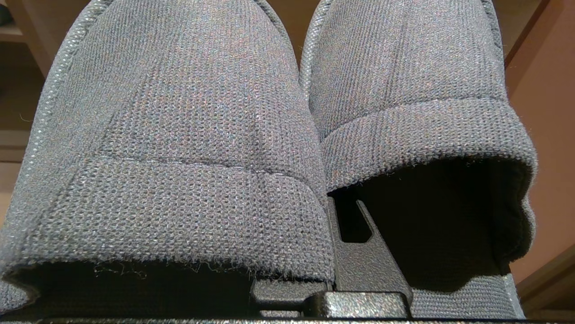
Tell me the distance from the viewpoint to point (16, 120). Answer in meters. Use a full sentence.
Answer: Looking through the camera, point (16, 120) is about 0.961 m away.
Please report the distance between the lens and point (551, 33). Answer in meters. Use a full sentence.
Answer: The estimated depth of point (551, 33) from the camera is 0.655 m.
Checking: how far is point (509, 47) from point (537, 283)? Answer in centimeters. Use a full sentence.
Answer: Taking depth into account, point (509, 47) and point (537, 283) are 57.7 cm apart.
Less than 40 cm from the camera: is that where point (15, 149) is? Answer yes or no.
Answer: no
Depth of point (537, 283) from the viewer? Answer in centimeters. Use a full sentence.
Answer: Measured from the camera, point (537, 283) is 65.4 cm away.
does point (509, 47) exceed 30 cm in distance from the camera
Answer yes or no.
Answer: yes
